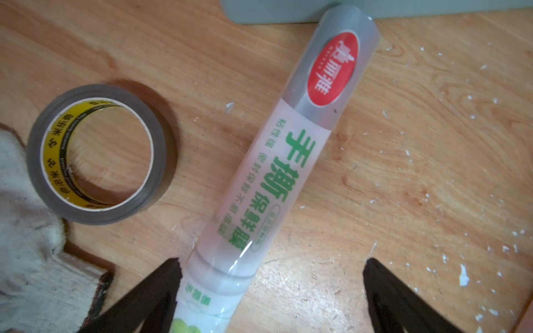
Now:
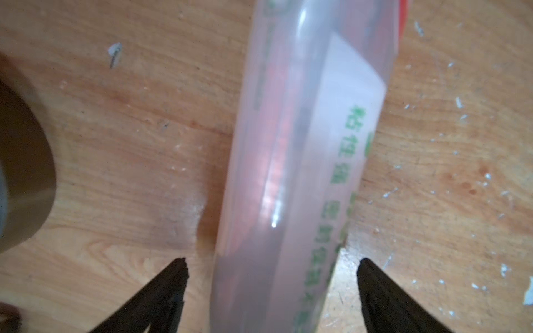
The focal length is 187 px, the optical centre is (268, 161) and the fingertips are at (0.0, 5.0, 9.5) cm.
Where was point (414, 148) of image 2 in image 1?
[386, 175]
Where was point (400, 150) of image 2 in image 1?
[379, 175]
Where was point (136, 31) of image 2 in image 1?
[242, 98]
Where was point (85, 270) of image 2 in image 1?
[175, 238]
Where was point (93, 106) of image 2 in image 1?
[209, 132]
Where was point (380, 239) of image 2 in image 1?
[369, 230]
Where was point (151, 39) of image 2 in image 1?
[250, 102]
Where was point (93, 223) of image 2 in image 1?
[190, 204]
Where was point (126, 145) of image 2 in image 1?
[223, 156]
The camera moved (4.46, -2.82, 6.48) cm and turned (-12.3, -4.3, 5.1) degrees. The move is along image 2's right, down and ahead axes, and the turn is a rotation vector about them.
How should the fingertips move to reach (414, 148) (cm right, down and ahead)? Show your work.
Match in image 1: (386, 175)
Lens distortion: small
Corrected for the turn = (386, 175) rotated by (12.3, 4.3, -5.1) degrees = (407, 122)
Parallax in y = 122 - 148 = -26 px
Pixels from centre = 122 - 161 = -39 px
Depth = (focal length * move down - pixels from centre * move ahead) / parallax = (187 * (-2.82) - (-39) * 6.48) / (-26) = (-527.34 - (-252.72)) / (-26) = -274.62 / (-26) = 10.6 cm
Right of the camera = (x - centre x) * depth / focal length = (414 - 268) * 10.6 / 187 = 8.3 cm
Down from the camera = (y - centre y) * depth / focal length = (148 - 161) * 10.6 / 187 = -0.7 cm
Offset = (right, down, depth) - fingertips = (8.3, -0.7, 10.6) - (0.0, 5.0, 9.5) = (8.3, -5.7, 1.1) cm
If I closed now, would that point be between the fingertips? no
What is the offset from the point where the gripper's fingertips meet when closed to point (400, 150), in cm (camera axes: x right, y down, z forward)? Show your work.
Match in image 1: (379, 175)
Lens distortion: small
Corrected for the turn = (379, 175) rotated by (12.3, 4.3, -5.1) degrees = (400, 123)
Parallax in y = 123 - 150 = -27 px
Pixels from centre = 123 - 161 = -38 px
Depth = (focal length * move down - pixels from centre * move ahead) / parallax = (187 * (-2.82) - (-38) * 6.48) / (-27) = (-527.34 - (-246.24)) / (-27) = -281.1 / (-27) = 10.4 cm
Right of the camera = (x - centre x) * depth / focal length = (400 - 268) * 10.4 / 187 = 7.3 cm
Down from the camera = (y - centre y) * depth / focal length = (150 - 161) * 10.4 / 187 = -0.6 cm
Offset = (right, down, depth) - fingertips = (7.3, -0.6, 10.4) - (0.0, 5.0, 9.5) = (7.3, -5.6, 0.9) cm
If I closed now, would that point be between the fingertips? no
